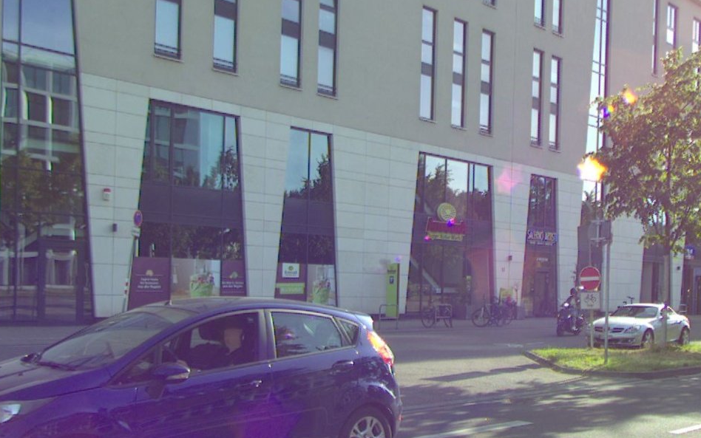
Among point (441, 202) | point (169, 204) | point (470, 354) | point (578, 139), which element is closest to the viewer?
point (470, 354)

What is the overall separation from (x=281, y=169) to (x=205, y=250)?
13.5 ft

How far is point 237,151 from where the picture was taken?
25.3 metres

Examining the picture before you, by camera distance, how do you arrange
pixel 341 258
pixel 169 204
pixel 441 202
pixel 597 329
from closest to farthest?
pixel 597 329
pixel 169 204
pixel 341 258
pixel 441 202

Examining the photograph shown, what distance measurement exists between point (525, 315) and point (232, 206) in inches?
629

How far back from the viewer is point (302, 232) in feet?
88.5

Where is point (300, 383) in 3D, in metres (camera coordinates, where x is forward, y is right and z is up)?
(5.55, -0.39, -1.22)

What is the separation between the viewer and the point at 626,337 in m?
20.3

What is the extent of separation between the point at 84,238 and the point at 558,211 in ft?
81.0

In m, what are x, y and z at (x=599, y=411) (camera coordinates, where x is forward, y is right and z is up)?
(9.66, 3.31, -2.47)

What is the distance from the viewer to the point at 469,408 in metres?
9.72

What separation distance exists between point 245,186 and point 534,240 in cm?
1700

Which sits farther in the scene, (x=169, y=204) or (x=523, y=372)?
(x=169, y=204)

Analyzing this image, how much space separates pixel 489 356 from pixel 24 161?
15.9 meters

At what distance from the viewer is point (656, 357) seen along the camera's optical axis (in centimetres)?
1589

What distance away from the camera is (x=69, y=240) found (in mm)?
21360

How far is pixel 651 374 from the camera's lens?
14.1 m

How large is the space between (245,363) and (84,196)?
17.4 metres

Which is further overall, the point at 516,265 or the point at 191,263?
the point at 516,265

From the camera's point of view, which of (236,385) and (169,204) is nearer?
(236,385)

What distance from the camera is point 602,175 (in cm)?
1811

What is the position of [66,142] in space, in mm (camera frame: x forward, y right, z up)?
(21661, -8365, 2161)

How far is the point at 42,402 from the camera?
4.59 m
